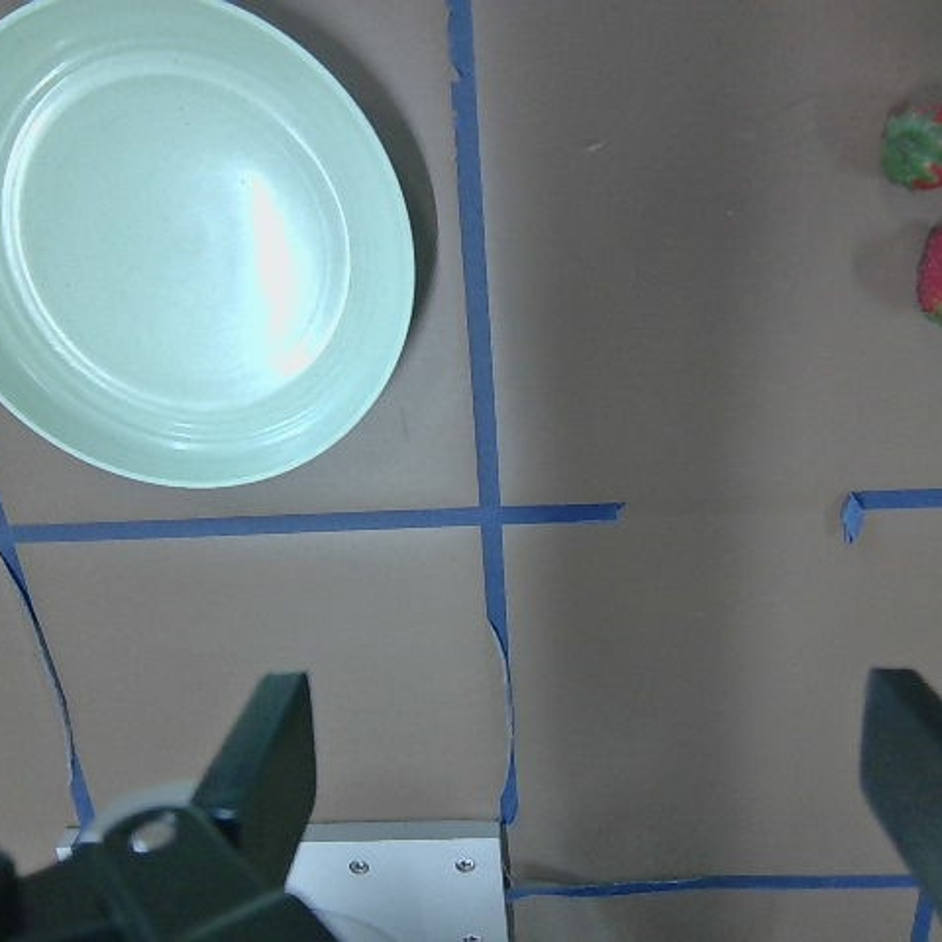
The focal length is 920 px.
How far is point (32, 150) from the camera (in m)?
0.363
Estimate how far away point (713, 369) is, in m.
0.403
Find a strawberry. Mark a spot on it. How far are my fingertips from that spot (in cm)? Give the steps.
Where the fingertips would meet: pixel (586, 690), depth ≈ 15.9 cm
Strawberry: pixel (925, 156), depth ≈ 33.8 cm
Forward = object depth - fingertip depth = 33.8 - 15.9 = 17.9 cm
Right of the fingertips ≈ 13.8 cm
Down from the fingertips ≈ -15.4 cm
Straight-line distance = √(forward² + right² + down²) = √(17.9² + 13.8² + (-15.4)²) = 27.3 cm
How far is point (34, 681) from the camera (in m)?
0.480
